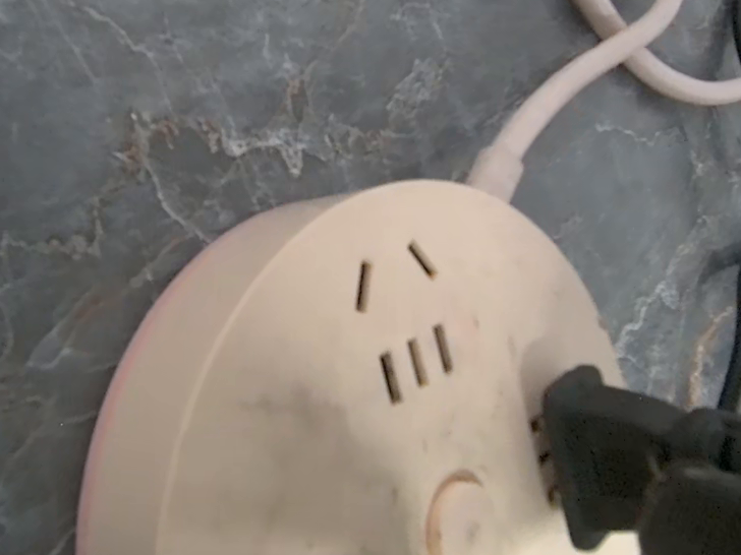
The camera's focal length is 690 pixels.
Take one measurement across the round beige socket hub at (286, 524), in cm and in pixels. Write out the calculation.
True span ≈ 8.2 cm
Opposite edges: (77, 543), (553, 501)
Span in the image = √((553 − 77)² + (543 − 501)²) = 478 px
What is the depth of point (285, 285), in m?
0.10
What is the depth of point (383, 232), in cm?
10.9
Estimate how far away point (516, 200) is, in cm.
17.4
